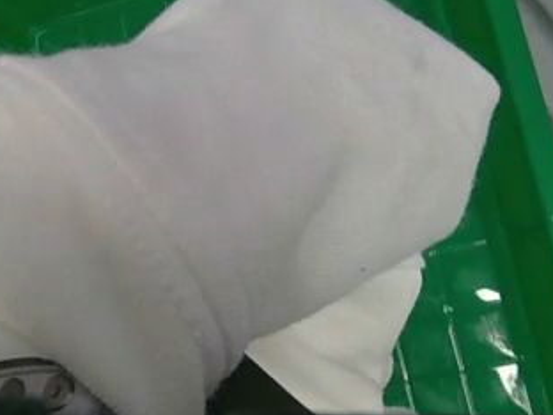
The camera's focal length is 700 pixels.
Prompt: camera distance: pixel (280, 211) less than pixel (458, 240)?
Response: yes

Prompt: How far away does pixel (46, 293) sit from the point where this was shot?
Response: 6.8 cm

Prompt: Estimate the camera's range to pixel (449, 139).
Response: 10.2 cm

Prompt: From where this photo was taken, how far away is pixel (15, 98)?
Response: 7.1 cm

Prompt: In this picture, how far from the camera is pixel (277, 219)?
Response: 8.4 cm

